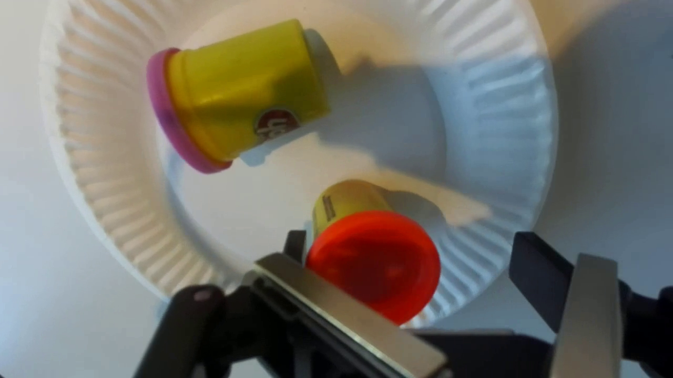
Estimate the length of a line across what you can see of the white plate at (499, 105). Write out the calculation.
Physical size ≈ 22.1 cm
Opposite edges: (57, 163), (552, 163)
Size in pixels = 552 - 57 = 495 px
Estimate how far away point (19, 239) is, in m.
0.241
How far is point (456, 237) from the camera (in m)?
0.185
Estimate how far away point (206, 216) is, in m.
0.208
